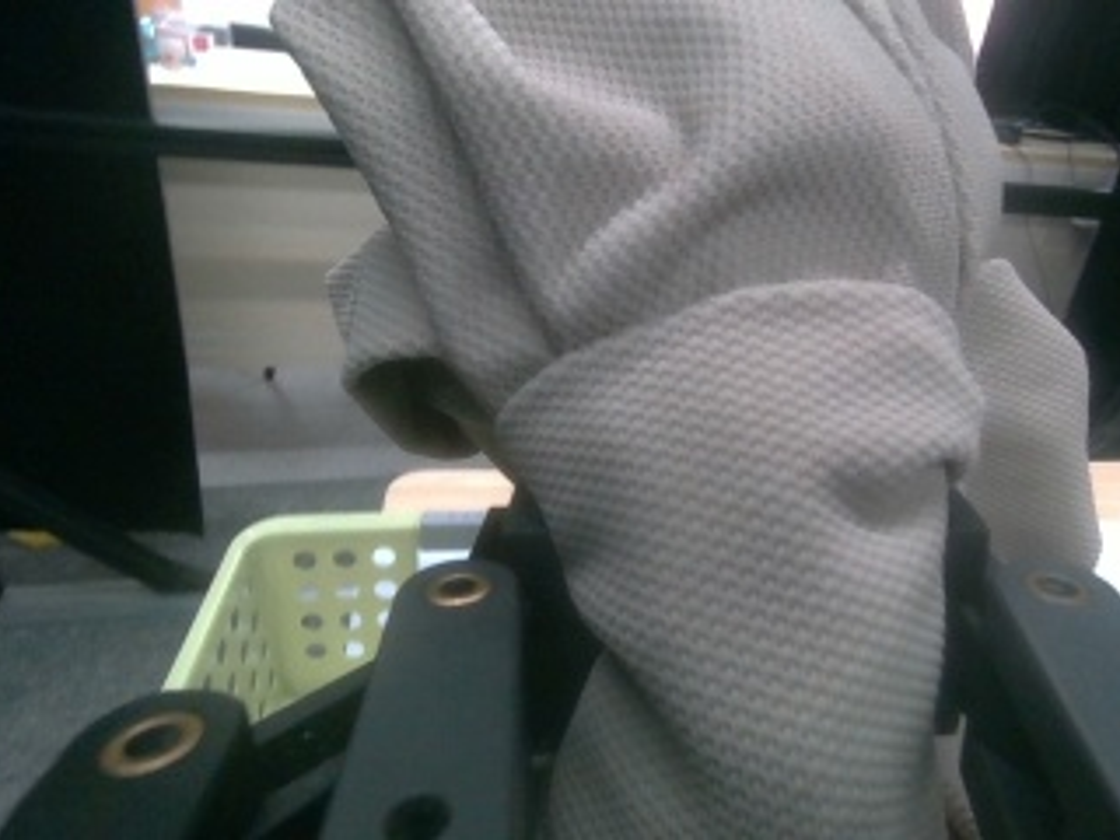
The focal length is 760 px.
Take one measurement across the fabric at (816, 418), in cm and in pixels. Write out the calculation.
Real size ≈ 9.5 cm
Opposite edges: (379, 418), (1083, 418)
Size in the image = 1083 - 379 = 704 px
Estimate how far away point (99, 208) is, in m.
0.91
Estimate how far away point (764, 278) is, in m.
0.07
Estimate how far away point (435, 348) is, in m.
0.08
